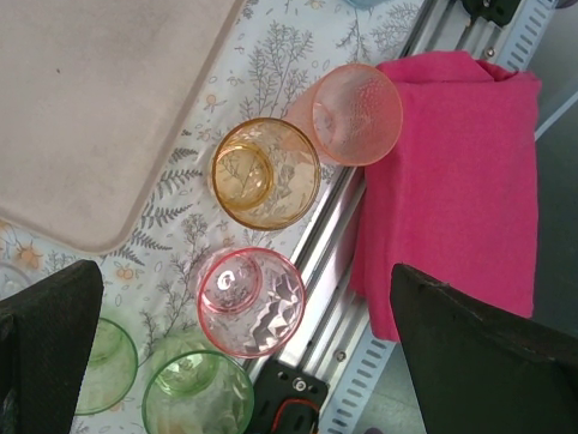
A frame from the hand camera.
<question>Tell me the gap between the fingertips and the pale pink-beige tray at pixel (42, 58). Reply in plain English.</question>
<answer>Looks like 322 mm.</answer>
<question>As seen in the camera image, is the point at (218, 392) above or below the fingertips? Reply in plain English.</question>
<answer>In the camera image, the point at (218, 392) is below the fingertips.</answer>
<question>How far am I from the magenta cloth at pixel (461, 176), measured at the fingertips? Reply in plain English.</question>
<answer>roughly 352 mm</answer>
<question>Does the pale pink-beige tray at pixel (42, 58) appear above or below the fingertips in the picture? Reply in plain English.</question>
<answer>In the picture, the pale pink-beige tray at pixel (42, 58) is above the fingertips.</answer>
